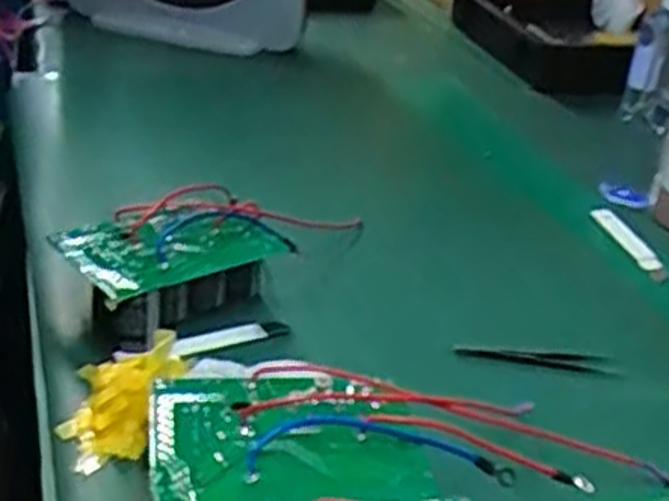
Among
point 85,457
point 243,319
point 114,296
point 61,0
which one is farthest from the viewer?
point 61,0

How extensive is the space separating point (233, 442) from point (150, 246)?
0.229 metres

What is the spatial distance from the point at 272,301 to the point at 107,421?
21.8 centimetres

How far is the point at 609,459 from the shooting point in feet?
2.202

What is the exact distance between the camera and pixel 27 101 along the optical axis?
128.2cm

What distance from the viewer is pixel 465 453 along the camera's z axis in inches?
23.06

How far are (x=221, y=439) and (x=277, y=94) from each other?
3.183ft

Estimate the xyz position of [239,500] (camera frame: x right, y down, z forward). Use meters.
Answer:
(-0.052, 0.137, 0.534)

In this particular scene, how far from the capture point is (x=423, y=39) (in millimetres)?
1540

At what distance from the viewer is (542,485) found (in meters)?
0.602

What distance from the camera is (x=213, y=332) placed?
29.60 inches

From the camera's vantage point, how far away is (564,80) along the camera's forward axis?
1411 mm

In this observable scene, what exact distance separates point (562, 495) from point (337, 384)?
0.155 meters

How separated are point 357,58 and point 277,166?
0.217 meters

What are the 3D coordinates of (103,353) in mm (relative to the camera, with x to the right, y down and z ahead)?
(-169, 76, 705)

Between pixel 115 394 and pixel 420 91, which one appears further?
pixel 420 91

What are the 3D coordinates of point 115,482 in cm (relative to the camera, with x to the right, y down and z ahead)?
(-13.7, 14.5, 60.6)

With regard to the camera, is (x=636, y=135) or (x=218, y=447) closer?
(x=218, y=447)

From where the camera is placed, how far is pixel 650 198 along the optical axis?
1.072m

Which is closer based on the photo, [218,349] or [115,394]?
[115,394]

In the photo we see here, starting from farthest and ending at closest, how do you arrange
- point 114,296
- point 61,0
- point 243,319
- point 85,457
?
point 61,0, point 243,319, point 114,296, point 85,457

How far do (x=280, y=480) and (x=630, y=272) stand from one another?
1.665 ft

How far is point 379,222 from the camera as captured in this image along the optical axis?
931mm
